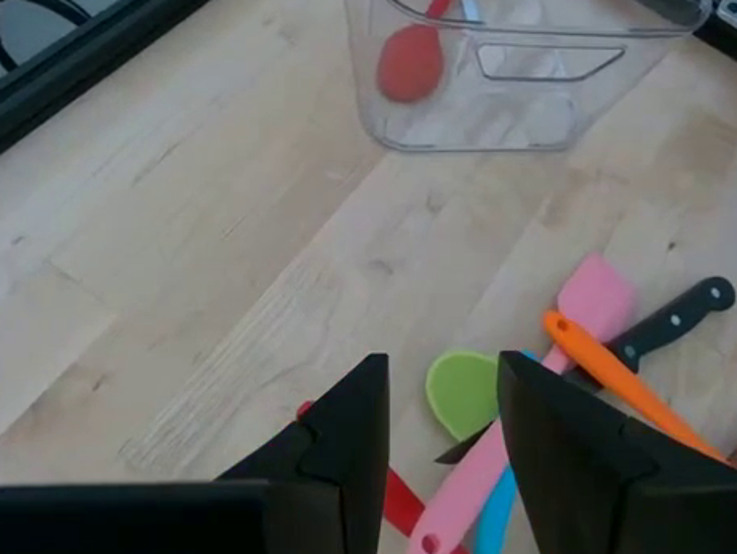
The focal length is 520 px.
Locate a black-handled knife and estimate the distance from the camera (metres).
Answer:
(675, 319), 0.273 metres

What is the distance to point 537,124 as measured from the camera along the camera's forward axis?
0.30 m

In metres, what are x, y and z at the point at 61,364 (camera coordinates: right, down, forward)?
(-0.143, 0.041, 0.247)

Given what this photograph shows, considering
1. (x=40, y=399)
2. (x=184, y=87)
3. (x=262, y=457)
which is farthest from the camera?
(x=184, y=87)

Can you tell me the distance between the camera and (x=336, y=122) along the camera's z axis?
1.037 ft

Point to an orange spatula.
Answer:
(619,378)

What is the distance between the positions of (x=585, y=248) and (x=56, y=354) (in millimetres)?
287

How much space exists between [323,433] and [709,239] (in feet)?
1.10

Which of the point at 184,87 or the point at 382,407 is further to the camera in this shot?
the point at 184,87

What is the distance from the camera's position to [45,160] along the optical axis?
0.28m

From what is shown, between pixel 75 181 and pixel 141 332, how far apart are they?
9.4cm

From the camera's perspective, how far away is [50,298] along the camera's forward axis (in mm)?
257

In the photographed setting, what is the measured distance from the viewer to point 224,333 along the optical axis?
26.1cm

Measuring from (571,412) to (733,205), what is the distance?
0.34 m

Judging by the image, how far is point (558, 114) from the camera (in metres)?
0.29

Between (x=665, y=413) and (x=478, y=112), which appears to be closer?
(x=665, y=413)

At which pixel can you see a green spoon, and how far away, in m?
(462, 391), 0.251 m

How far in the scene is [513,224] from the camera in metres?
0.30

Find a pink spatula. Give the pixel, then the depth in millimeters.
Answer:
[597, 290], 285 millimeters

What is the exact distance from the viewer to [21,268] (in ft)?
0.86

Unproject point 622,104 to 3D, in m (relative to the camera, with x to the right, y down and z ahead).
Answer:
(0.177, -0.120, 0.351)
